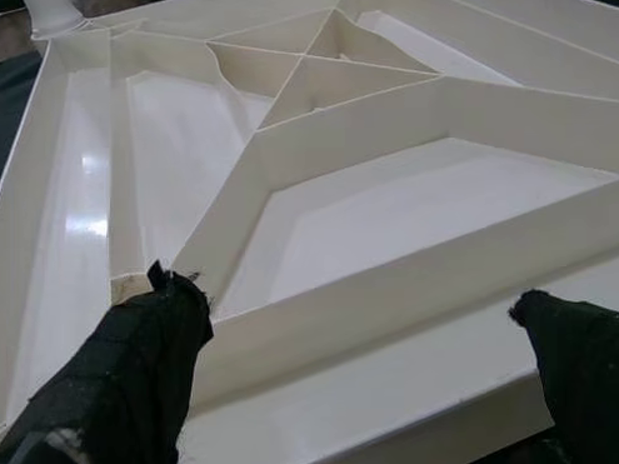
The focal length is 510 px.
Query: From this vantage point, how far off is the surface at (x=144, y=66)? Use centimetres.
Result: Approx. 36.3 centimetres
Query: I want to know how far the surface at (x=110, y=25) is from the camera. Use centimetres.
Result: Approx. 41.4 centimetres
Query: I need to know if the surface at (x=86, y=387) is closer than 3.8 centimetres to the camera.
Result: No
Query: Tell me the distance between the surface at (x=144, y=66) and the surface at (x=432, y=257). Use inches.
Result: Approx. 11.7 inches
